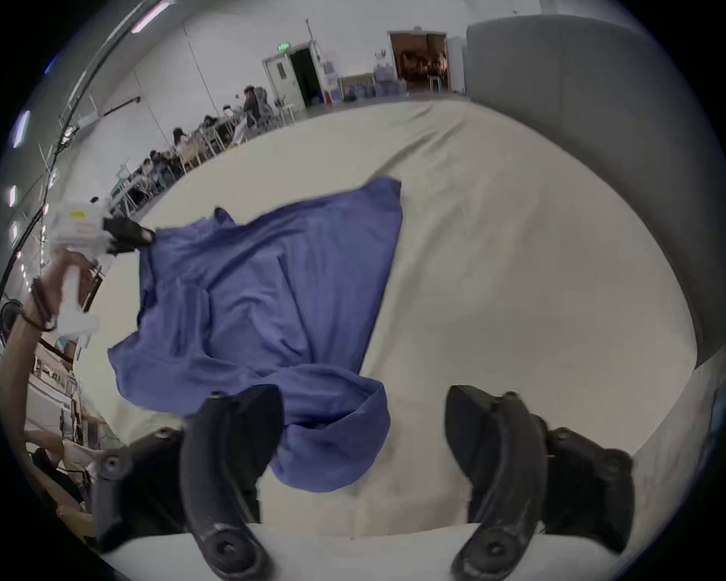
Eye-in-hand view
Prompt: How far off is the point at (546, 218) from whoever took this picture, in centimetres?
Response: It's 23.0 centimetres away.

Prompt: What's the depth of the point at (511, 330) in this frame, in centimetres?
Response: The camera is 16.6 centimetres from the point at (511, 330).

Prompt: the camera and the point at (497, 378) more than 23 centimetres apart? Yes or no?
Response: No.

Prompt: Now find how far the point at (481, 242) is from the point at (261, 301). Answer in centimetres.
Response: Straight line: 26.5 centimetres.

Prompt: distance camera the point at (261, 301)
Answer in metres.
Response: It's about 0.233 metres away.

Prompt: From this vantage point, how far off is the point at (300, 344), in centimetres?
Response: The depth is 19.6 centimetres.

